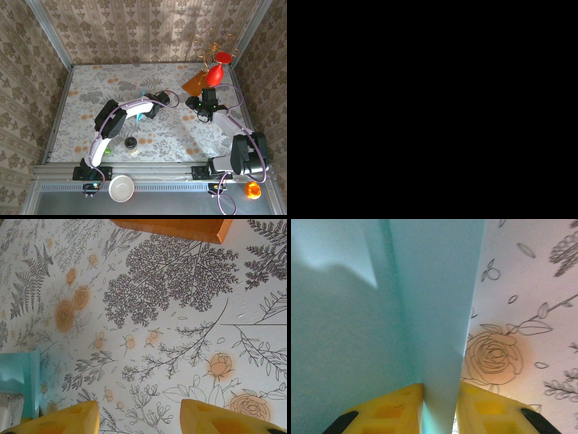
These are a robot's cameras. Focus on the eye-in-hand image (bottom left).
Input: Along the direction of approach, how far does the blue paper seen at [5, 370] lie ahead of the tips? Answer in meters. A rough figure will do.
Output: about 0.18 meters
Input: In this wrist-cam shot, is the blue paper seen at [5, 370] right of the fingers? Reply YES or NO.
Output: NO
